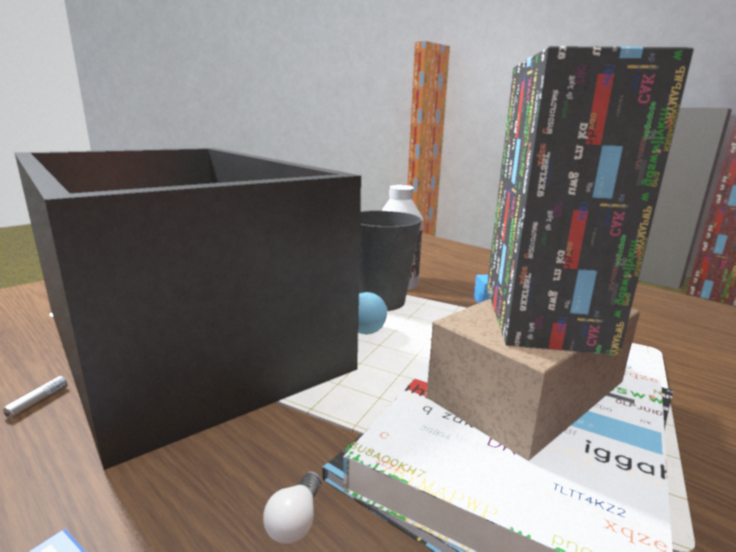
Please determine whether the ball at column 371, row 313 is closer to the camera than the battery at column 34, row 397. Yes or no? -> no
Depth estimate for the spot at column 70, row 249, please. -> Looks like 23.8 centimetres.
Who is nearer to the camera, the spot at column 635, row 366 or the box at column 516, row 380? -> Closer: the box at column 516, row 380
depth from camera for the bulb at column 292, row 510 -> 23.2 centimetres.
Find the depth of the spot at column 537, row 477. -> 23.7 centimetres.
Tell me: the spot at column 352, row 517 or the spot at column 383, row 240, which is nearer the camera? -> It looks like the spot at column 352, row 517 is nearer.
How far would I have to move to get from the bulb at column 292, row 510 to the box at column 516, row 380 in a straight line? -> Best guess: 13.5 centimetres.
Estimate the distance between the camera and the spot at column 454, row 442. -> Looks like 26.0 centimetres.
